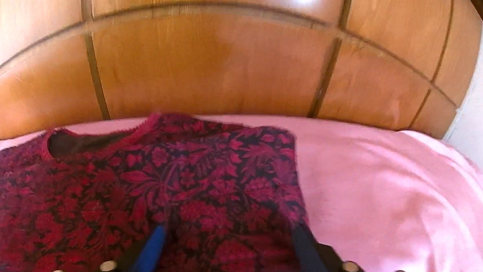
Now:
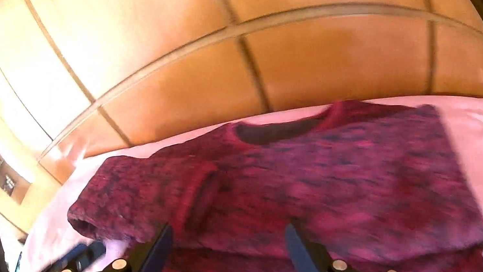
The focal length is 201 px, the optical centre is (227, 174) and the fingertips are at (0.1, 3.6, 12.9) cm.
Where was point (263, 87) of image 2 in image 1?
[104, 92]
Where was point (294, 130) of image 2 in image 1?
[95, 145]
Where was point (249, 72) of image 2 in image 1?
[94, 74]
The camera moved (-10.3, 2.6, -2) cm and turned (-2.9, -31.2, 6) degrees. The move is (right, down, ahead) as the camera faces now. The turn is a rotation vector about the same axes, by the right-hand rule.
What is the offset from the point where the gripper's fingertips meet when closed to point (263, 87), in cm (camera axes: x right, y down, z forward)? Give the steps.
Match in image 1: (104, 92)
Lens distortion: too large to triangulate
Estimated depth: about 31.7 cm
Right of the camera: about 6.1 cm
Down from the camera: about -14.8 cm
From the fingertips = (right, down, depth) - fingertips = (6.1, -14.8, 31.7) - (0.1, 3.6, 12.9) = (6.0, -18.4, 18.8) cm
Would closing now pinch that exact spot? no
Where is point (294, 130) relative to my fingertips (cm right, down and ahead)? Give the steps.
Match in image 1: (95, 145)
Lens distortion: too large to triangulate
Estimated depth: about 24.5 cm
Right of the camera: about 8.7 cm
Down from the camera: about -5.6 cm
From the fingertips = (right, down, depth) - fingertips = (8.7, -5.6, 24.5) - (0.1, 3.6, 12.9) = (8.6, -9.2, 11.6) cm
Would closing now pinch that exact spot? no
